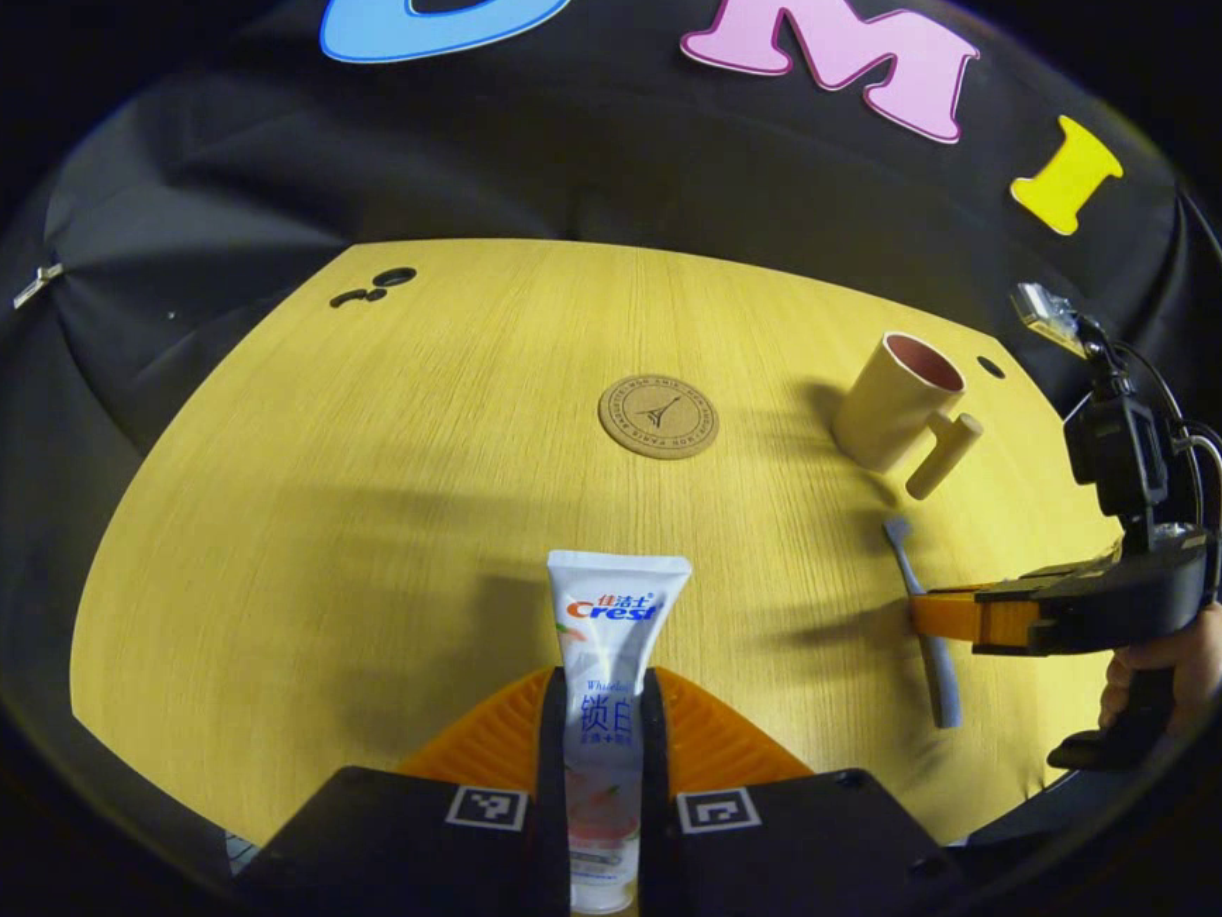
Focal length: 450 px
> Suppose the image is a map with north at the bottom. Is the cup north of the toothpaste tube?
No.
> Sweeping your gaze down the frame from its upper edge, which would you notice first, the toothpaste tube or the cup?
The cup.
> If you widened the canvas to add room next to the toothpaste tube on the side away from the cup, which edge would you extend, left or right?
Left.
